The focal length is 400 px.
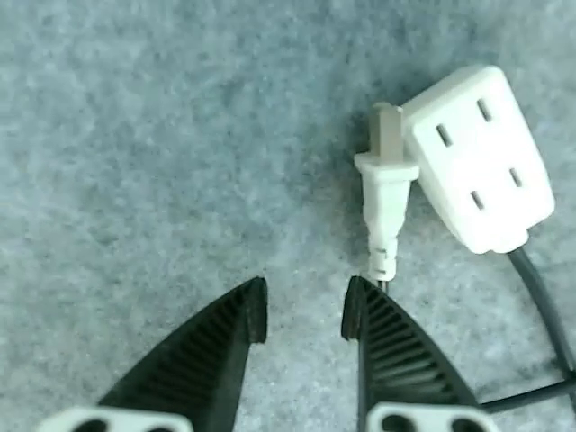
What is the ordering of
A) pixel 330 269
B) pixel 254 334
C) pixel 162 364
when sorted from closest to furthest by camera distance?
pixel 162 364 → pixel 254 334 → pixel 330 269

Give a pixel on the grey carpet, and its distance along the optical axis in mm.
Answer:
[136,136], 121 mm

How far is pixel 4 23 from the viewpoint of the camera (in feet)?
0.365

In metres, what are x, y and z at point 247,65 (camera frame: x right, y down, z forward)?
(-0.015, -0.045, 0.120)

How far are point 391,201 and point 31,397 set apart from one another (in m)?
0.137

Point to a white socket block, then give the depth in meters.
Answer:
[477,158], 0.113 meters

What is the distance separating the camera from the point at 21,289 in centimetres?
12.9

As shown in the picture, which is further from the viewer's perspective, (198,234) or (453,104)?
(198,234)

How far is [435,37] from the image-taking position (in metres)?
0.123

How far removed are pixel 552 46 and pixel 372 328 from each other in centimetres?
10.4

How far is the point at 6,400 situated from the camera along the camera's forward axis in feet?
0.453

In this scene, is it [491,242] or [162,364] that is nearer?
[162,364]

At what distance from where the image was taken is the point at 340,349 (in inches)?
5.70

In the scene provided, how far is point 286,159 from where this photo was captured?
5.02 inches

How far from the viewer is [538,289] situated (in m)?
0.143

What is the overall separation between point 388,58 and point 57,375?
150 millimetres

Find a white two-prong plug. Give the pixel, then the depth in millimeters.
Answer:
(385, 184), 113 millimeters

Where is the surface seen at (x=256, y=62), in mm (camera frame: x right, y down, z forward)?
(-12, -46, 120)

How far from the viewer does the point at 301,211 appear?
13.2cm

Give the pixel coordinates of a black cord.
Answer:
(541, 288)

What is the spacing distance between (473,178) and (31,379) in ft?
0.512
